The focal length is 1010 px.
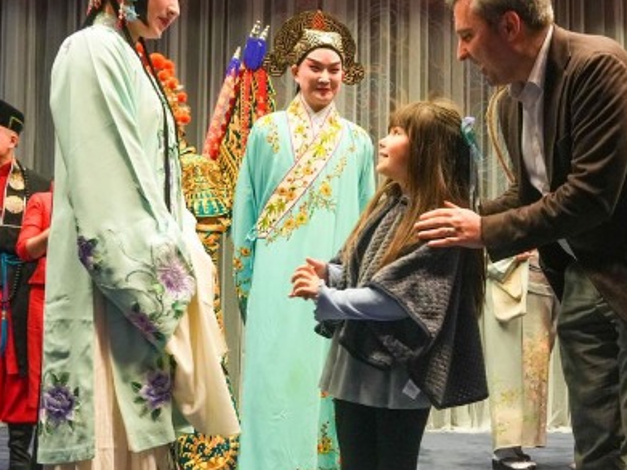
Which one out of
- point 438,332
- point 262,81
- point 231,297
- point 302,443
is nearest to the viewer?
point 438,332

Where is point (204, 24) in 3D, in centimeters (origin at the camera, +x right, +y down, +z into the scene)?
(-64, -124, 608)

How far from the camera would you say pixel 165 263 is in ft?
6.48

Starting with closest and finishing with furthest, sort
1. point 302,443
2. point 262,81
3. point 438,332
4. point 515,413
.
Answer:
point 438,332 < point 302,443 < point 262,81 < point 515,413

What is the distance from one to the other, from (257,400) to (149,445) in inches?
41.5

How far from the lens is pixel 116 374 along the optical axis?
2017 millimetres

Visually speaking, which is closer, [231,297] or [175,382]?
[175,382]

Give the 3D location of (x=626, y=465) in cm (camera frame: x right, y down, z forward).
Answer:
(62, 46, 197)

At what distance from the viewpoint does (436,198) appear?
81.3 inches

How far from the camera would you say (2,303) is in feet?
13.4

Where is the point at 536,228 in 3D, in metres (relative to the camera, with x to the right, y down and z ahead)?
(0.41, -0.01, 1.84)

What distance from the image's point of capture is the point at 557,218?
1.83 m

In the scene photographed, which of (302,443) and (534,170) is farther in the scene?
(302,443)

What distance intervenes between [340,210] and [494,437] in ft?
5.74

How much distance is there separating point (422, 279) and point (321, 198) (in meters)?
1.13

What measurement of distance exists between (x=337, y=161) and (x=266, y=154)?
218mm

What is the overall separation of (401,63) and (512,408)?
246 cm

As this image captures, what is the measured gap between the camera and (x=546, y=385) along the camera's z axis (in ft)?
14.9

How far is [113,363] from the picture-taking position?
2024 mm

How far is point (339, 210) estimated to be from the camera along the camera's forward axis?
3.11 metres

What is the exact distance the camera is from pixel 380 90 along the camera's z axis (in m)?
6.06

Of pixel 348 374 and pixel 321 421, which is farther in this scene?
pixel 321 421

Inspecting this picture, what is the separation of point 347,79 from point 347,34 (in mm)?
172
